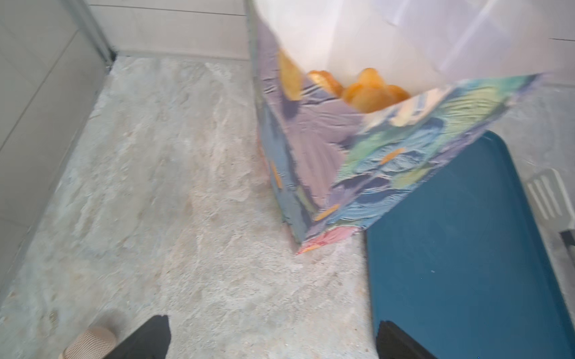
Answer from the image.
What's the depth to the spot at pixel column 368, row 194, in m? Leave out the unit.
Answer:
0.224
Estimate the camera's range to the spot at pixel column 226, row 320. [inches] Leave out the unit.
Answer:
11.4
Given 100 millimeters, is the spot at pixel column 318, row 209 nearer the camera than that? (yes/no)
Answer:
No
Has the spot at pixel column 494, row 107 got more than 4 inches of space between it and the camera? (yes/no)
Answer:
Yes
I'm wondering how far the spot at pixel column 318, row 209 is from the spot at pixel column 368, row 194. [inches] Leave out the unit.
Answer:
2.5
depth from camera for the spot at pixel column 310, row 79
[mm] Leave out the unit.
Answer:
113
